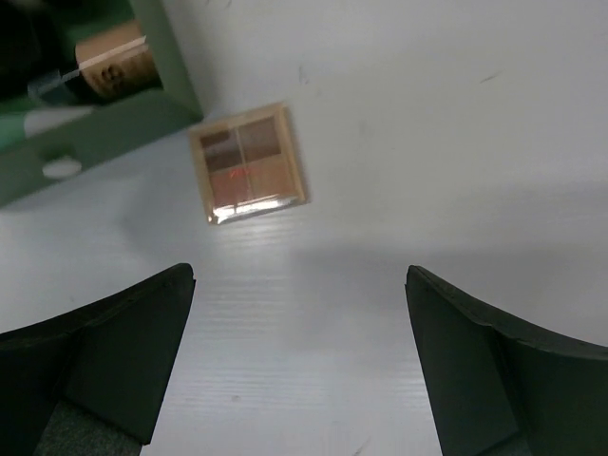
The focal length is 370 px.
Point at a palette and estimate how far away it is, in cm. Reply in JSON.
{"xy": [243, 152], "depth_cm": 24.9}
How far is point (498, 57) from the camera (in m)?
0.234
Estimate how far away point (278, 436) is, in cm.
25.4
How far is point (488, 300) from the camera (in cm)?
23.6
